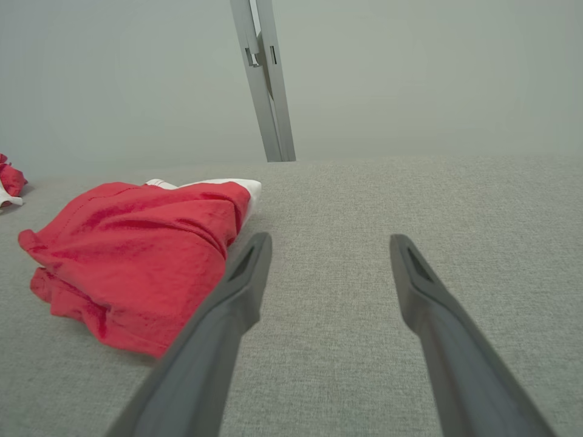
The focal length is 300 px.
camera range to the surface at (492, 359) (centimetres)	5.9
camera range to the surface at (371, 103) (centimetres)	66.0
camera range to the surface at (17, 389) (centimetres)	21.0
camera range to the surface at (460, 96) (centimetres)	61.2
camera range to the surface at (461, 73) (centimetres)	58.8
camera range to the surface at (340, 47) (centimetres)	60.9
